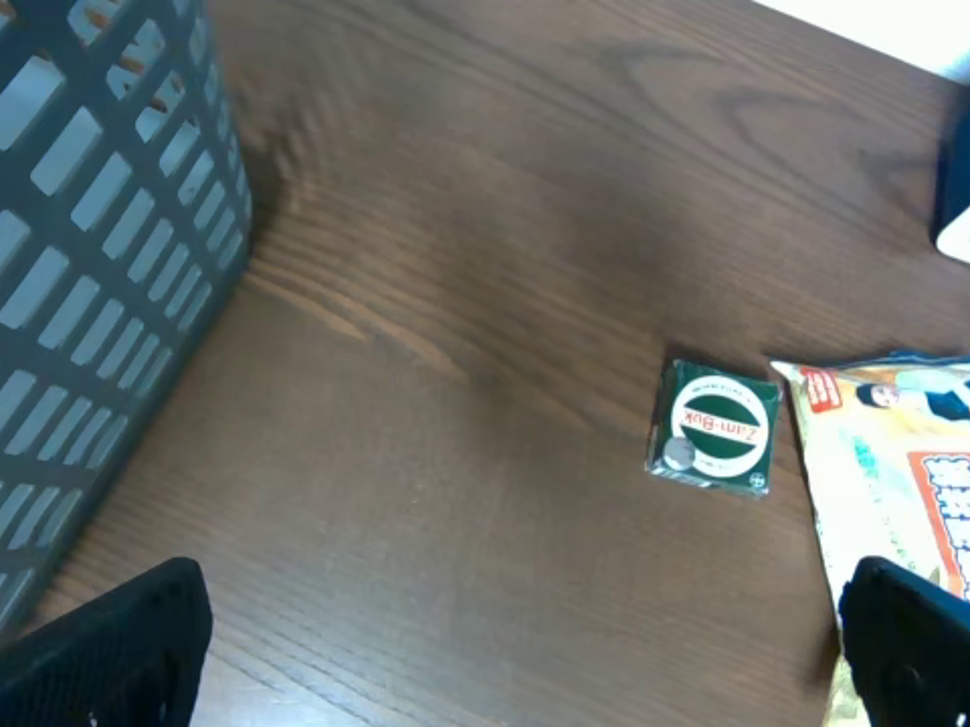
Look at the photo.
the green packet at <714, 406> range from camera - 35.9 cm
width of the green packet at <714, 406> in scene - 6.4 cm
